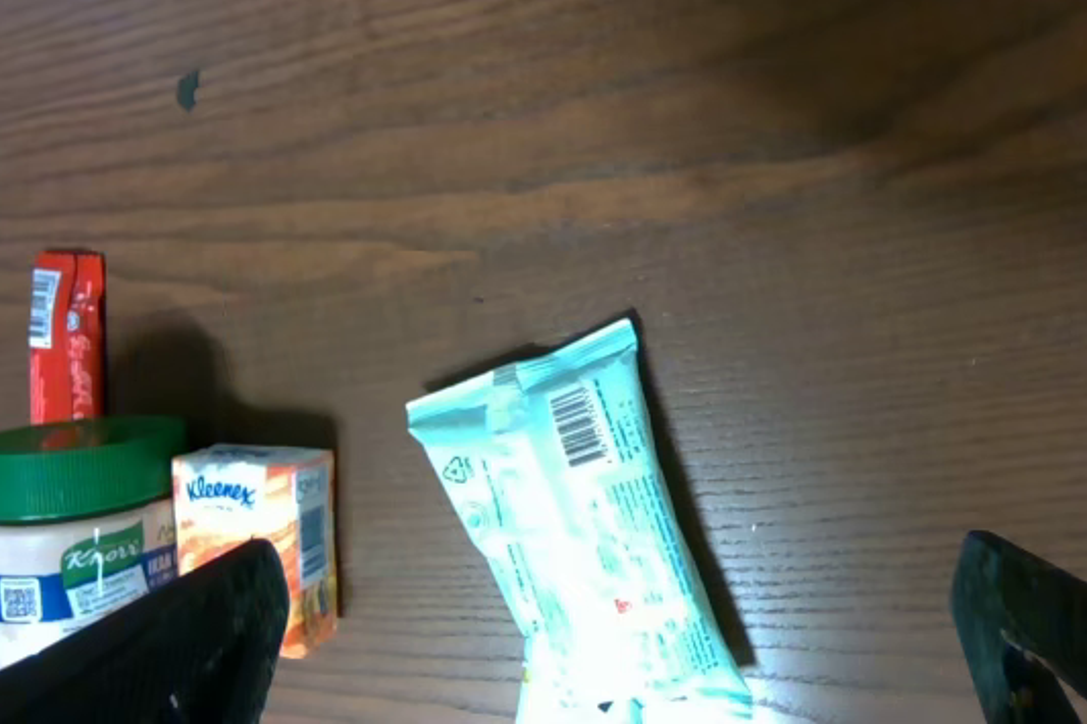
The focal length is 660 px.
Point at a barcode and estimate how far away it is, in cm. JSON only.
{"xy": [570, 404], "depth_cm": 21.5}
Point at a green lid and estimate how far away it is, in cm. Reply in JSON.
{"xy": [80, 468], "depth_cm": 22.3}
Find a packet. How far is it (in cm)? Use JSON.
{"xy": [535, 437], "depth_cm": 21.4}
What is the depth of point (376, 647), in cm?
26.1
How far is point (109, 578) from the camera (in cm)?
22.7
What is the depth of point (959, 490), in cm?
20.4
